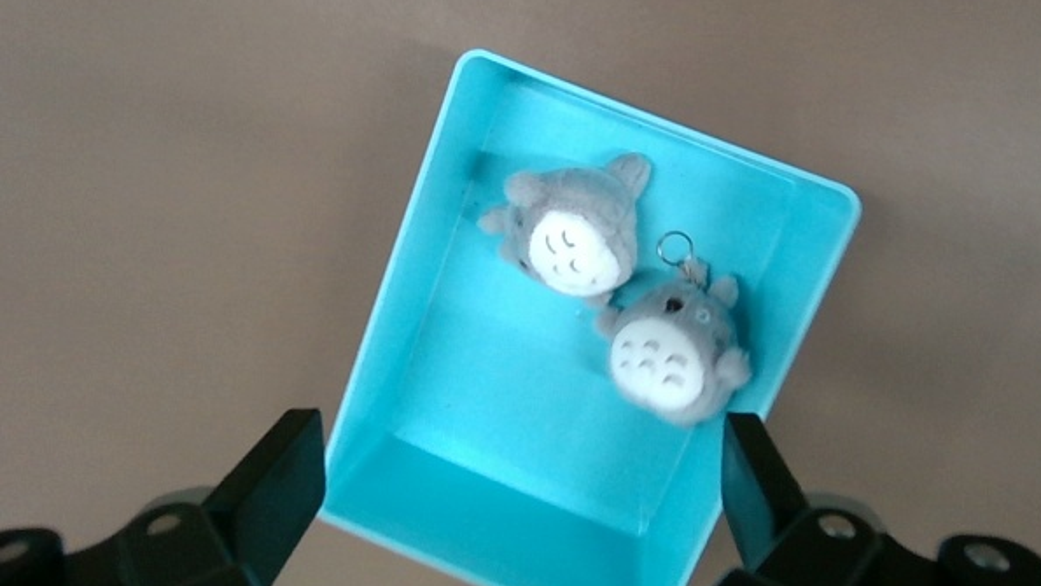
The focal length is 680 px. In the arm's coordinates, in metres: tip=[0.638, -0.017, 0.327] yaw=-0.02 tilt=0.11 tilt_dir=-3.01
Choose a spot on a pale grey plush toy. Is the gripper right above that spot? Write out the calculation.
Pale grey plush toy: pixel (565, 223)
Spot straight below the gripper: (595, 249)
Offset right in the picture ~ -0.017 m
Offset up in the picture ~ 0.018 m
Picture right, in the arm's axes = (cos(yaw), sin(yaw)) = (cos(-0.02), sin(-0.02)) = (1.000, -0.020)
Picture up, in the arm's axes = (-sin(yaw), cos(yaw)) = (0.020, 1.000)
Move = offset right * picture right + offset up * picture up = -0.017 * (1.000, -0.020) + 0.018 * (0.020, 1.000) = (-0.017, 0.018) m
Goal = tip + move = (0.638, -0.017) + (-0.017, 0.018) = (0.621, 0.001) m
Length of the move = sqrt((-0.017)**2 + 0.018**2) = 0.025 m
Lined up (within 0.02 m)? 0.025 >= 0.02, so no
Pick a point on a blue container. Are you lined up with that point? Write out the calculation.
Blue container: pixel (487, 457)
Spot straight below the gripper: (595, 249)
Offset right in the picture ~ -0.093 m
Offset up in the picture ~ -0.182 m
Picture right, in the arm's axes = (cos(yaw), sin(yaw)) = (cos(-0.02), sin(-0.02)) = (1.000, -0.020)
Picture up, in the arm's axes = (-sin(yaw), cos(yaw)) = (0.020, 1.000)
Move = offset right * picture right + offset up * picture up = -0.093 * (1.000, -0.020) + (-0.182) * (0.020, 1.000) = (-0.097, -0.180) m
Goal = tip + move = (0.638, -0.017) + (-0.097, -0.180) = (0.541, -0.197) m
Length of the move = sqrt((-0.097)**2 + (-0.180)**2) = 0.204 m
Lined up (within 0.02 m)? 0.204 >= 0.02, so no
